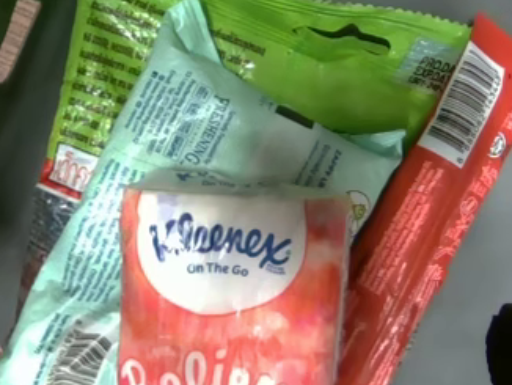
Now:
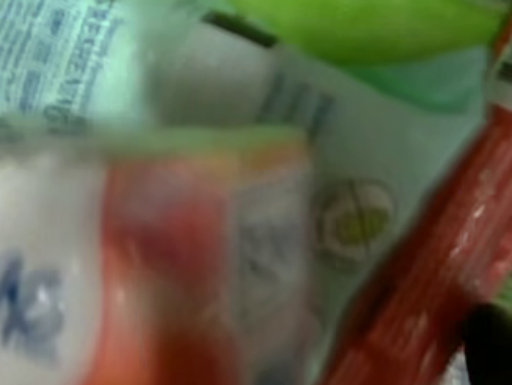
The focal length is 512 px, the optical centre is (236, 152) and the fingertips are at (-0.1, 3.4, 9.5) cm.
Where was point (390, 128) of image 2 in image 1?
[364, 165]
